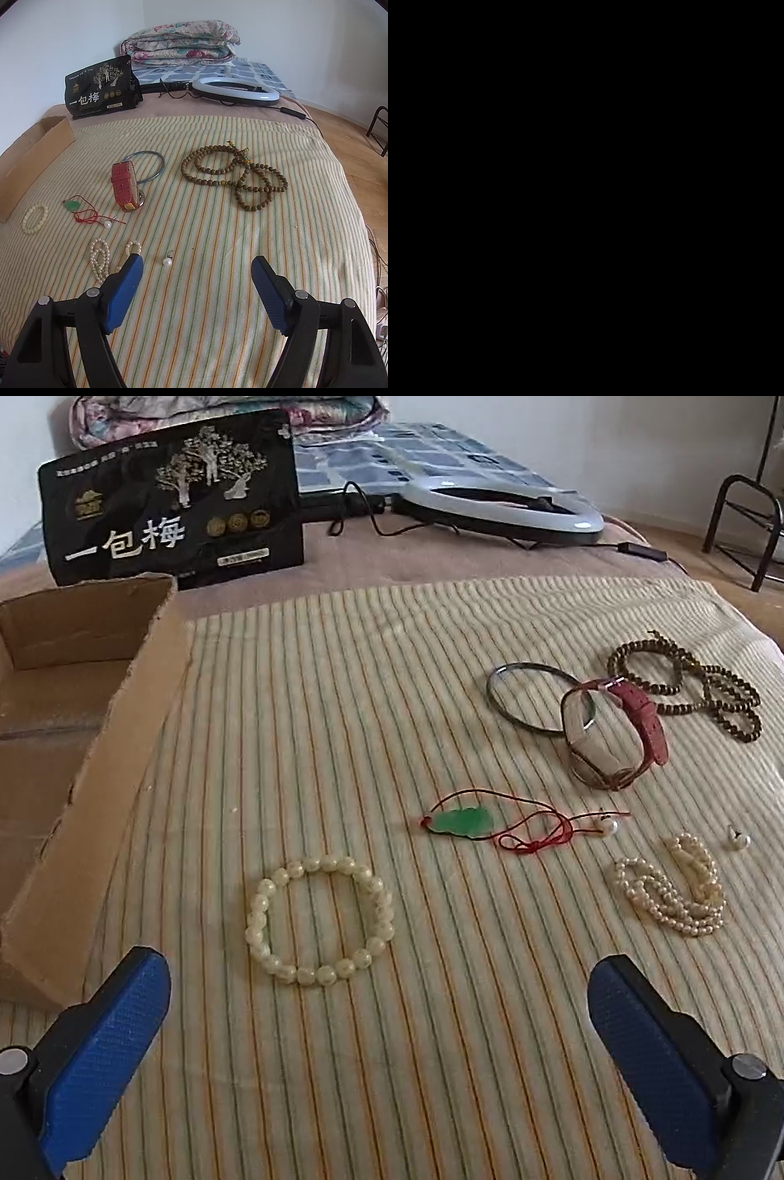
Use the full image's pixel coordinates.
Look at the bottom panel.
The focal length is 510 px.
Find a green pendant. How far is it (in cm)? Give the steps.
Location: (461, 820)
Opposite edges: (431, 825), (494, 820)
Span in pixels = sqrt((494 - 431)**2 + (825 - 820)**2) = 63 px
Real span ~ 3.1 cm
Depth = focal length * real span / span in pixels = 510 * 3.1 / 63 = 25.1 cm
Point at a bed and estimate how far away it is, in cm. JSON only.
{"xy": [455, 1116], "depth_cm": 15.5}
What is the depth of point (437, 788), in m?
0.250
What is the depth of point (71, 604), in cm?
28.7
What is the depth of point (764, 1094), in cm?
5.2
